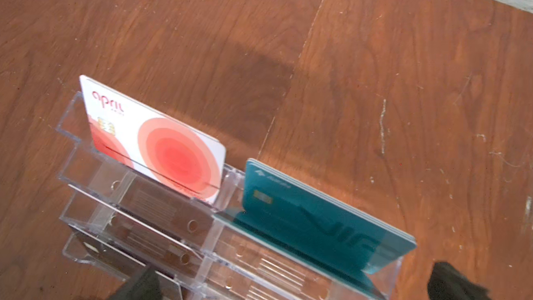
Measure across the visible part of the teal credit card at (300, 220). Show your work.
True size ≈ 8.4 cm
Opposite edges: (244, 192), (387, 264)
Size in the image = √((387 - 244)² + (264 - 192)²) = 160 px
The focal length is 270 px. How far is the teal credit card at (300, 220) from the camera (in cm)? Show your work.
Distance from the camera = focal length × true size / size in the image = 270 × 8.4 / 160 = 14.2 cm
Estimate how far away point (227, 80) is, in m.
0.272
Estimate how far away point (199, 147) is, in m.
0.145
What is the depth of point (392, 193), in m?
0.247
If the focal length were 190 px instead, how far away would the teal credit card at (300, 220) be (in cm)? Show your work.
Distance from the camera = focal length × true size / size in the image = 190 × 8.4 / 160 = 10.0 cm
